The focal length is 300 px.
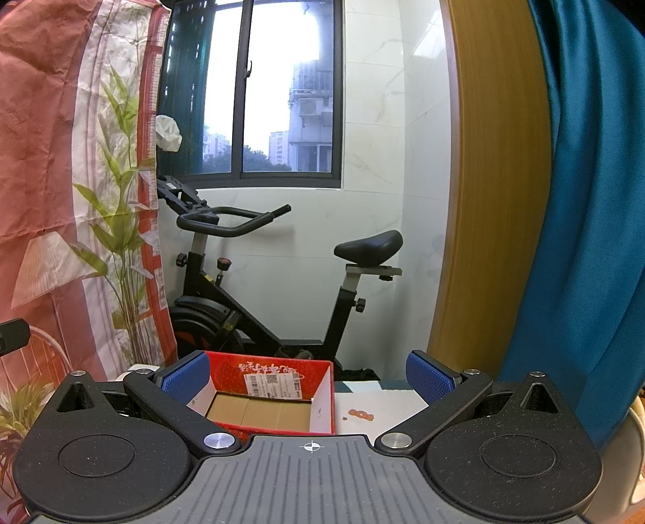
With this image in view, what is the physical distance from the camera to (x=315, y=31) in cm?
114.8

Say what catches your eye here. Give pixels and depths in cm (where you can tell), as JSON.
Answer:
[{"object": "red cardboard box", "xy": [281, 387], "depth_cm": 66.7}, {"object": "teal curtain", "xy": [584, 201]}, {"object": "window", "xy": [258, 93]}, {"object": "black exercise bike", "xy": [231, 306], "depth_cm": 112.2}, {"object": "light tabletop", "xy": [383, 407], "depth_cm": 67.2}]

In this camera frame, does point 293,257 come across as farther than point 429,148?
Yes

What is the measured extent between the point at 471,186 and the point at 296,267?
0.869m

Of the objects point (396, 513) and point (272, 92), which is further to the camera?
point (272, 92)

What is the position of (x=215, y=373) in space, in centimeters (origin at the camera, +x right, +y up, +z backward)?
(-22.6, -22.0, -67.0)

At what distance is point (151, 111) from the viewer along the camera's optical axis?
752 millimetres

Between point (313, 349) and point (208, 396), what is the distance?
0.572m

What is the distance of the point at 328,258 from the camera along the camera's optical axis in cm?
133.3

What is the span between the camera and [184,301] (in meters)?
1.106

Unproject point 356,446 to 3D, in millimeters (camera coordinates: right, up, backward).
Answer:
(10, -37, -60)

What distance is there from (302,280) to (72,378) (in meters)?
1.294

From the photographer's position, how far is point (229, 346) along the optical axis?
1.149 metres

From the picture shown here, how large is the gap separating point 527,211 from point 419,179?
0.447m

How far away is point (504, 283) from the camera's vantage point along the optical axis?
0.695 meters

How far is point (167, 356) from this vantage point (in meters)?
0.965

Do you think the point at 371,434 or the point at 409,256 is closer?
the point at 371,434

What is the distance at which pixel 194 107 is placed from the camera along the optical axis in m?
1.321
